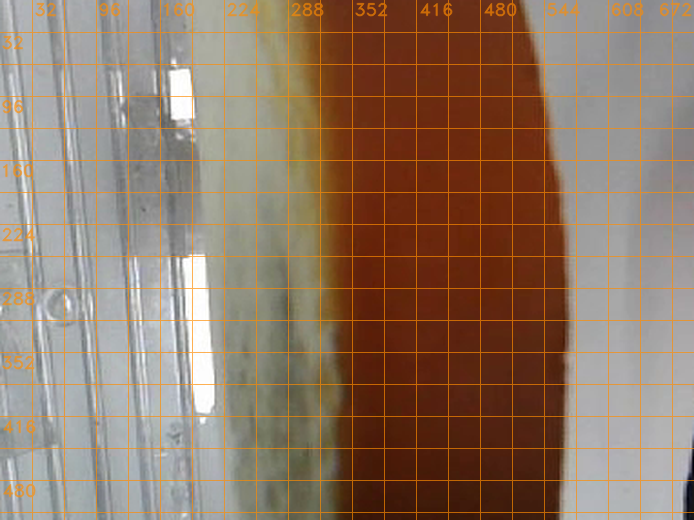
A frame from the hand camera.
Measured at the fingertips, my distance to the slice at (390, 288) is 55 millimeters.
